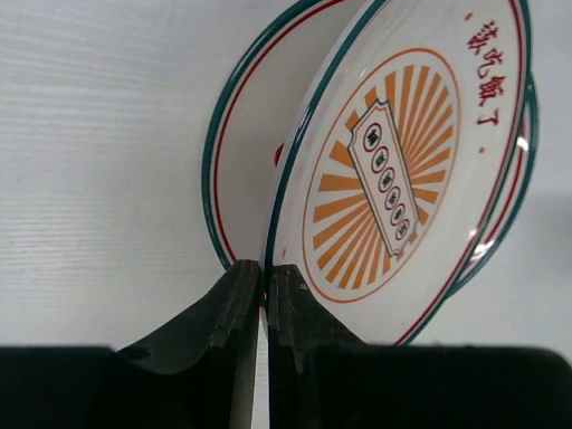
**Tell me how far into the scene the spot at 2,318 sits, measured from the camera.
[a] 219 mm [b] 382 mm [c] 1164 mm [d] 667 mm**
[a]

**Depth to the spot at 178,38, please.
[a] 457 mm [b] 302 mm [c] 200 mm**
[c]

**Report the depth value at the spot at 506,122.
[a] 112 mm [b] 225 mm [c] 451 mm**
[b]

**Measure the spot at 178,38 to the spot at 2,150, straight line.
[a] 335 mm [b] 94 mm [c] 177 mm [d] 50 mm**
[b]

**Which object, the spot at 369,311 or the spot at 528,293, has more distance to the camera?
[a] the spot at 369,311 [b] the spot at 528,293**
[b]

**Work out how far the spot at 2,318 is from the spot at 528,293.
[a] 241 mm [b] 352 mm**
[b]

